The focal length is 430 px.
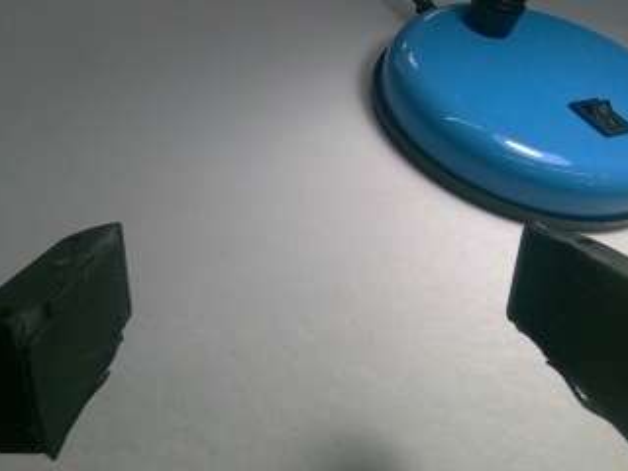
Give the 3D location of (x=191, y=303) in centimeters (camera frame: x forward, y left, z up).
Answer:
(12.9, 3.8, -2.1)

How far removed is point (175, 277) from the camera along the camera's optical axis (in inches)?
5.25

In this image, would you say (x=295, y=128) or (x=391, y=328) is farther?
(x=295, y=128)

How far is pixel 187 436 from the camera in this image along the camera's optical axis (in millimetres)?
107

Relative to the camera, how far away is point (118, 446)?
0.103 m

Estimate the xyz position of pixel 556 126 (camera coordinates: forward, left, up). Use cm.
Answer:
(17.5, -9.4, 4.3)

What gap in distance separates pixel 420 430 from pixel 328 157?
107mm

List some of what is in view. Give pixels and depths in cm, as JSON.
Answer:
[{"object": "black rocker switch", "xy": [601, 116], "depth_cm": 18.1}]

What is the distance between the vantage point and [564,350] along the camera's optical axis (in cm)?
8.2

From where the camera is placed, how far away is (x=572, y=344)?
8.0 centimetres

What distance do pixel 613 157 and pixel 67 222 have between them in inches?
7.88

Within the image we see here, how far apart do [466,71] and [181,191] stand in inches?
5.18

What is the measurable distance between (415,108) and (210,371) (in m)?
0.130

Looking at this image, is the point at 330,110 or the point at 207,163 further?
the point at 330,110

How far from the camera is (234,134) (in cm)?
17.8

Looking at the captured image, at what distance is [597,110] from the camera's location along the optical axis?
18.2 cm

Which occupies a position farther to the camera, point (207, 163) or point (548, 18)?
point (548, 18)

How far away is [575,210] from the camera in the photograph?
170 millimetres
